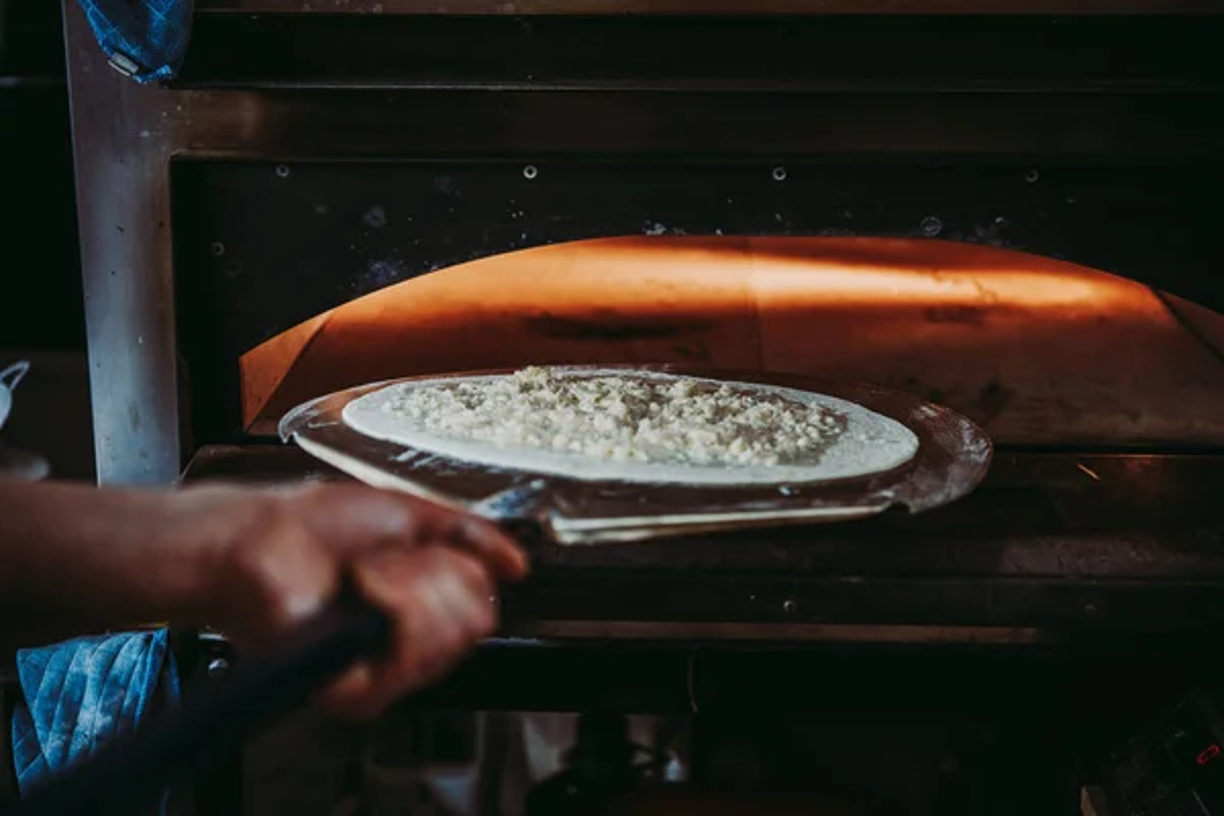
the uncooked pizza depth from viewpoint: 98.5 centimetres
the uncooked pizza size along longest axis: 31.8 centimetres
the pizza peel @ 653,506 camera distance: 88.2 centimetres
